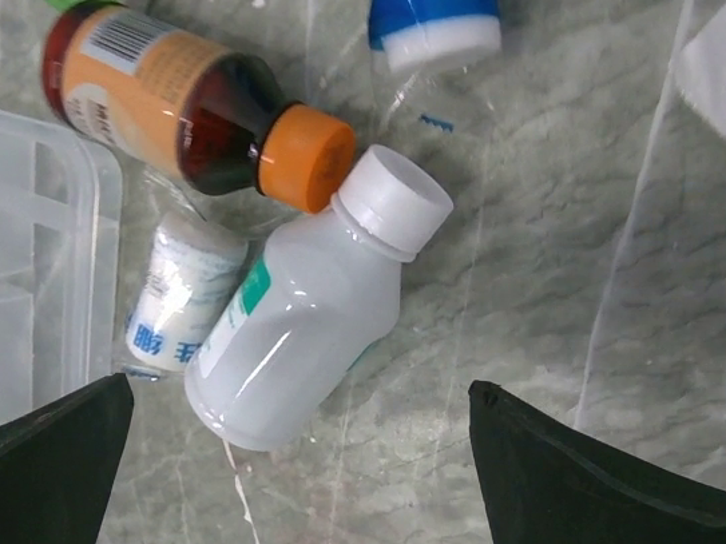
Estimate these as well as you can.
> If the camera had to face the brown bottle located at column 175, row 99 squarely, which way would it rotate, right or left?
Left
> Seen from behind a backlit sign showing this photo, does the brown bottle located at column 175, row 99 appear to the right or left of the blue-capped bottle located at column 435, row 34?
Right
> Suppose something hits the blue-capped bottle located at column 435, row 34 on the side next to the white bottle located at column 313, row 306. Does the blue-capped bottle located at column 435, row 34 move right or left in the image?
Right
